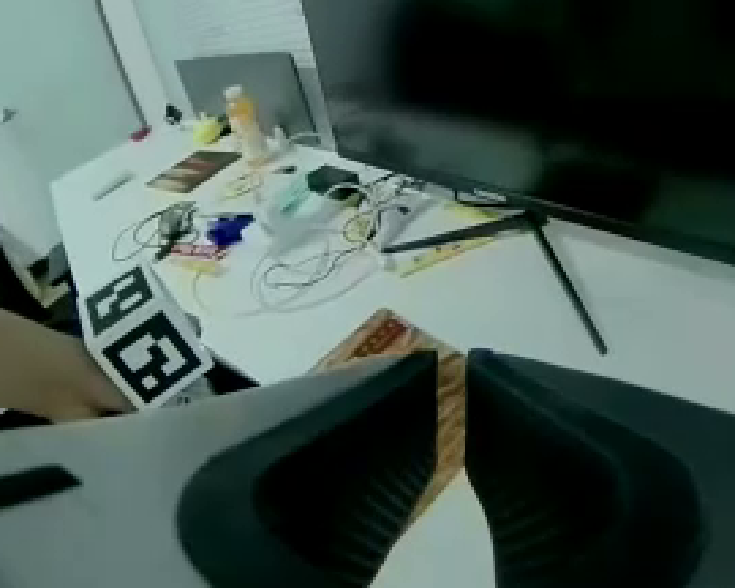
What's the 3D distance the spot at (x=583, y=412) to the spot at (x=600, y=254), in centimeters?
46.4 centimeters
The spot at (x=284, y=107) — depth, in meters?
0.921 meters
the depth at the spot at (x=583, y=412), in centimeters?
7.6 centimeters
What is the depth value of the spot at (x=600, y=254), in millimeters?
464 millimeters
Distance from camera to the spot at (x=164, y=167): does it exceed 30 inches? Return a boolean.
true
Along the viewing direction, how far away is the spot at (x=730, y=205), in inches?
9.3 inches
